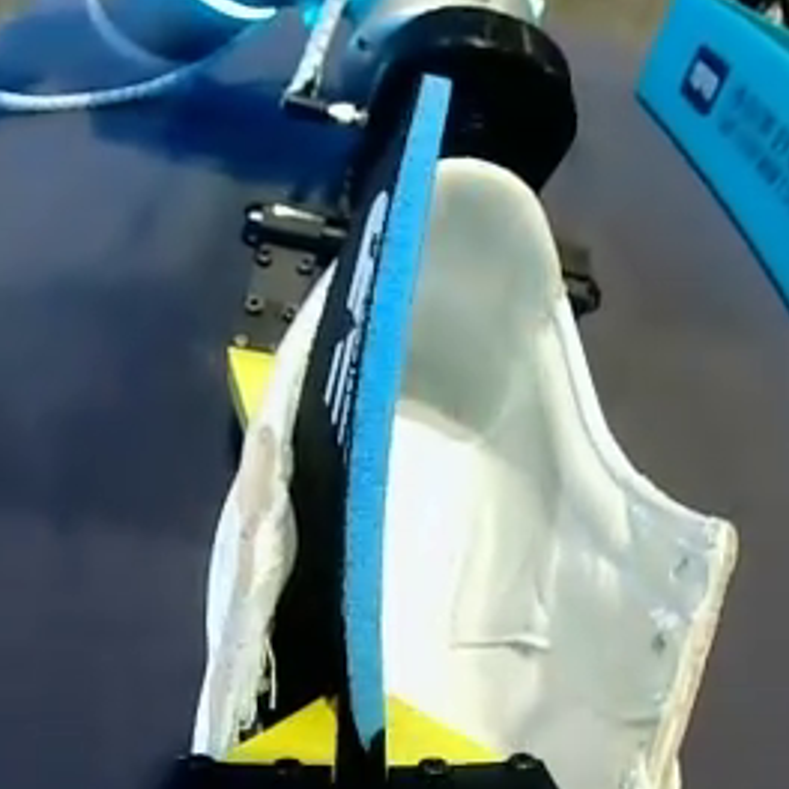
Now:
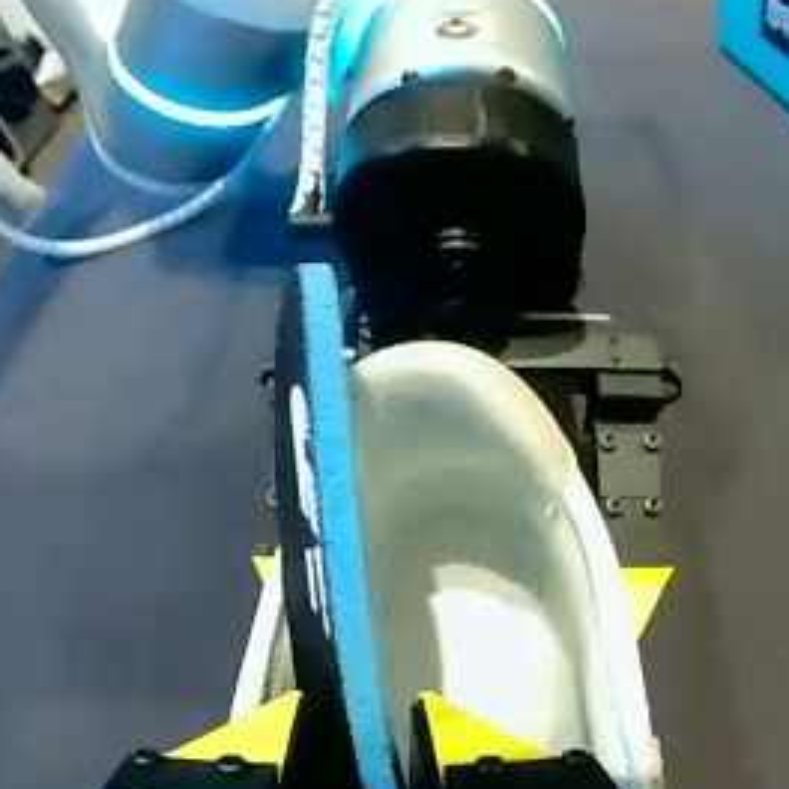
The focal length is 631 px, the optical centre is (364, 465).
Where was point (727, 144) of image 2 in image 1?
[628, 165]
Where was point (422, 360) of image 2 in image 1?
[486, 171]
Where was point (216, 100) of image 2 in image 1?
out of view
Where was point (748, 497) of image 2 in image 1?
[623, 418]
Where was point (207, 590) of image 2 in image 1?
[126, 412]
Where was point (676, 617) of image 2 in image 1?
hidden
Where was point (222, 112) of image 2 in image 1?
out of view
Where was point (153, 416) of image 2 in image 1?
[80, 256]
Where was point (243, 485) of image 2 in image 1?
[171, 326]
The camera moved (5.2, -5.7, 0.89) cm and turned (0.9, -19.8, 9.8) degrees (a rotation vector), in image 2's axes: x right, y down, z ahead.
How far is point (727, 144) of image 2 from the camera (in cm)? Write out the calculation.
Same point in image 1: (628, 165)
Lens distortion: too large to triangulate
Estimated depth ≈ 32.1 cm
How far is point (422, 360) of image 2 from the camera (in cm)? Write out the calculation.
Same point in image 1: (486, 171)
Lens distortion: too large to triangulate
Estimated depth ≈ 12.0 cm
